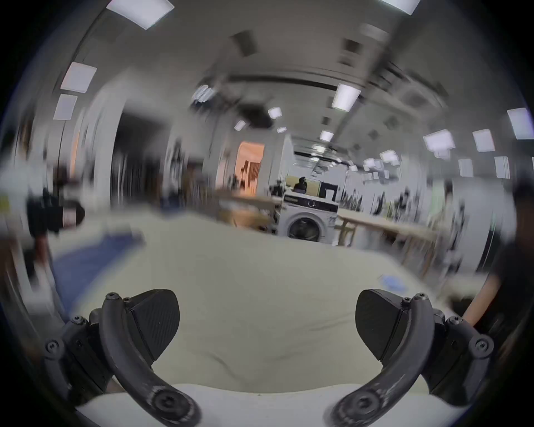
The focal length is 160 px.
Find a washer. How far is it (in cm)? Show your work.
Location: (308, 218)
Edge pixels: (280, 212), (335, 222)
Span in pixels = √((335 − 280)² + (222 − 212)²) = 56 px
Physical span ≈ 58.6 cm
Depth = focal length × physical span / span in pixels = 160 × 58.6 / 56 = 167.4 cm
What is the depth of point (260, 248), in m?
0.925
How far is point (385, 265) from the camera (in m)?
0.637
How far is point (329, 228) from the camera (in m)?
1.571
